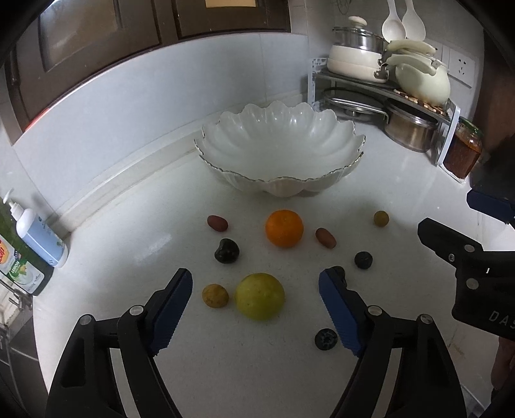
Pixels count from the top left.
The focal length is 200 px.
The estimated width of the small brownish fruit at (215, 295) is 28mm.
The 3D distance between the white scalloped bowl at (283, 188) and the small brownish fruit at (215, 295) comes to 143mm.
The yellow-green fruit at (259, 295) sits 163mm from the camera.
